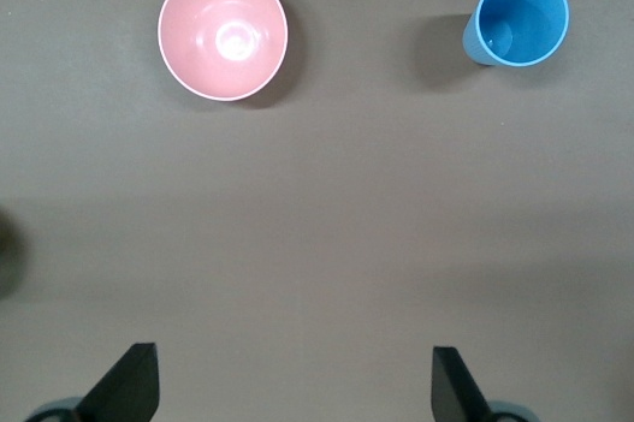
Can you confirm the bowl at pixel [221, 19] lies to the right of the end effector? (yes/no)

no

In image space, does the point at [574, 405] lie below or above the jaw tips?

below

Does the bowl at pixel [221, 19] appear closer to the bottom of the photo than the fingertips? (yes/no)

no

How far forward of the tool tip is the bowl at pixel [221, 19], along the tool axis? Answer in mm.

381 millimetres

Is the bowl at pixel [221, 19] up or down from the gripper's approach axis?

up

